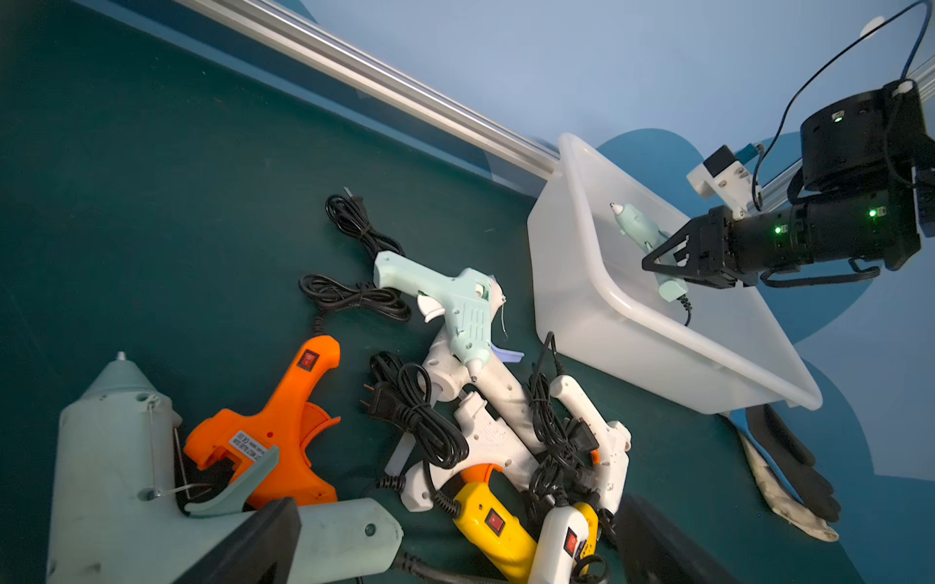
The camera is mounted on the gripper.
Prompt: How much do the fingers need to go left or right to get in line with the big mint gun at (111, 455)? Tell me briefly.
Response: It's 16.0 centimeters left.

Prompt: How far should I advance the hand so its fingertips are level with the big mint gun at (111, 455)? Tell me briefly.
Response: 4.2 centimeters from the fingertips.

